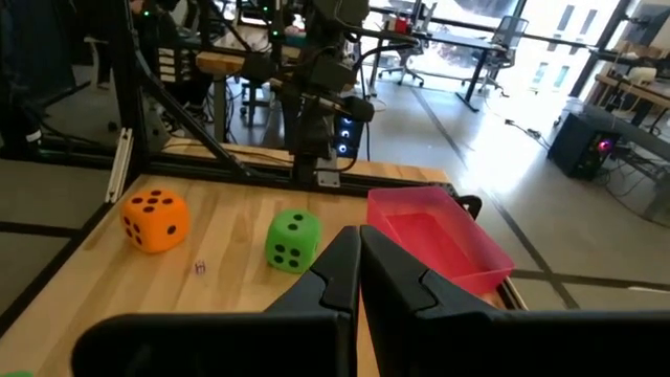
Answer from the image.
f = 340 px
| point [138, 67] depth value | 0.629 m |
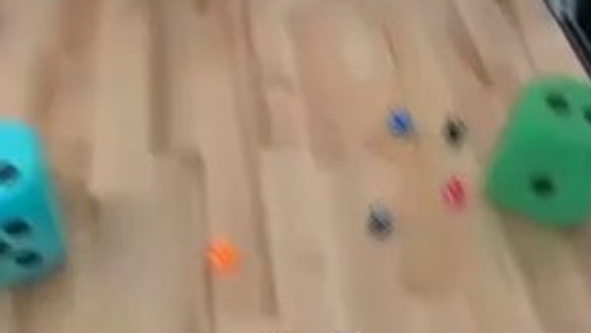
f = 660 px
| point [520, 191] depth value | 0.507 m |
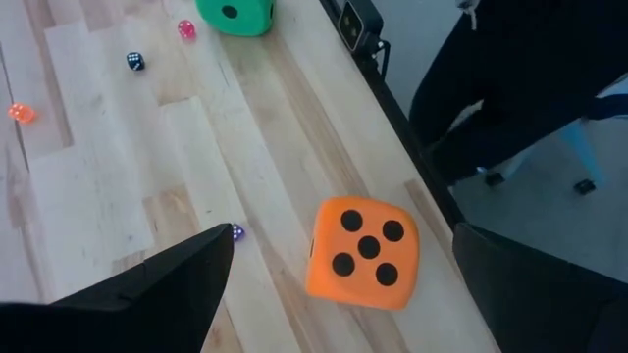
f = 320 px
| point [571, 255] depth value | 1.202 m |
